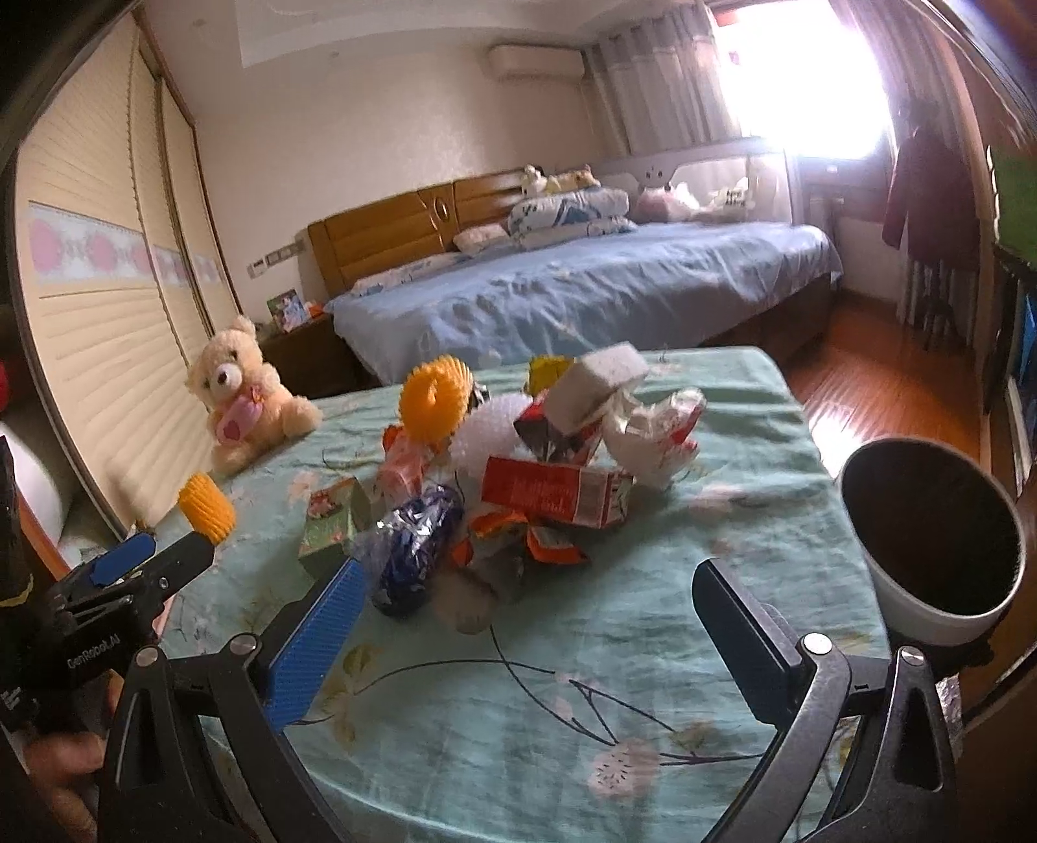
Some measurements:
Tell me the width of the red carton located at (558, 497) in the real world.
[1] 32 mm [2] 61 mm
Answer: [1] 32 mm
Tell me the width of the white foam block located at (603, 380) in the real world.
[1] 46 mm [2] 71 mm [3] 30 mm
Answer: [3] 30 mm
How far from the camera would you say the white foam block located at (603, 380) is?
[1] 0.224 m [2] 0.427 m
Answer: [1] 0.224 m
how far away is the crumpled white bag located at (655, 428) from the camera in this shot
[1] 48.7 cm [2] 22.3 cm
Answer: [2] 22.3 cm
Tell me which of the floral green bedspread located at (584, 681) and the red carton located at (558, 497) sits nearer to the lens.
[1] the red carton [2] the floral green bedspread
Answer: [2] the floral green bedspread
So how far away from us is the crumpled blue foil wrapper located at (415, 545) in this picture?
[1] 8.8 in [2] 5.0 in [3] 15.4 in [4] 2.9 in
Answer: [1] 8.8 in
